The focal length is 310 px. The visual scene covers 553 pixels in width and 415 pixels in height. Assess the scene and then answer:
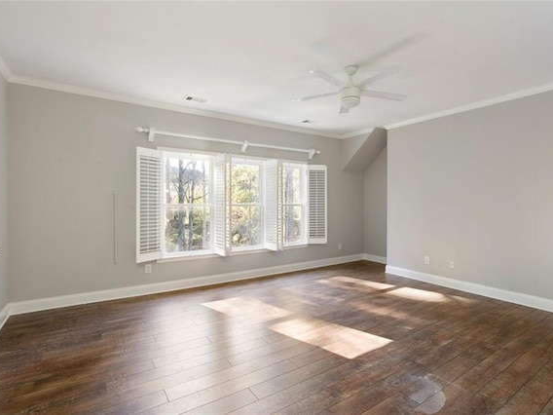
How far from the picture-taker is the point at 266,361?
253 centimetres

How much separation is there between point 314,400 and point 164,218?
3.37 meters

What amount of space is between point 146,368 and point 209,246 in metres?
2.73

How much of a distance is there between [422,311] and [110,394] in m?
3.26

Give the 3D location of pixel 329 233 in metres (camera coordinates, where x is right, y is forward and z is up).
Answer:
(1.11, 6.41, -0.54)

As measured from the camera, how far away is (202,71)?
3.38 metres

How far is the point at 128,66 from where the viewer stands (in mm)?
3279

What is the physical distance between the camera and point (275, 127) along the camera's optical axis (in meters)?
5.66

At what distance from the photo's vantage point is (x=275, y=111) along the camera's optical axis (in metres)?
4.84

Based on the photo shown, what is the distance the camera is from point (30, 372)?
2394 millimetres

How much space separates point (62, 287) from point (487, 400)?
444 cm

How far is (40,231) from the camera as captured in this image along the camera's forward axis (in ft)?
12.2

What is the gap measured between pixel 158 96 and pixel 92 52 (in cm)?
126

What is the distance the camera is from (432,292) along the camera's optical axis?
4.40m

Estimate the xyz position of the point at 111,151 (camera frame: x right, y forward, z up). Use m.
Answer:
(-2.20, 4.17, 0.75)

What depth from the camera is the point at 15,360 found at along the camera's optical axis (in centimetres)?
257

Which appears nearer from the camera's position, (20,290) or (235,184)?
(20,290)

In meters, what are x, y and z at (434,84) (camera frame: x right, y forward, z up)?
(1.88, 3.63, 1.46)

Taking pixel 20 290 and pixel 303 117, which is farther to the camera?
pixel 303 117

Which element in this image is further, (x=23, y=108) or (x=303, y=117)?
(x=303, y=117)

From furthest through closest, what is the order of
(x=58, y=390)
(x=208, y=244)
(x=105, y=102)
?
1. (x=208, y=244)
2. (x=105, y=102)
3. (x=58, y=390)

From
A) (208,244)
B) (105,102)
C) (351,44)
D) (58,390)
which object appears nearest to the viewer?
(58,390)

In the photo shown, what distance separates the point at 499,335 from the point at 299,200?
3924mm
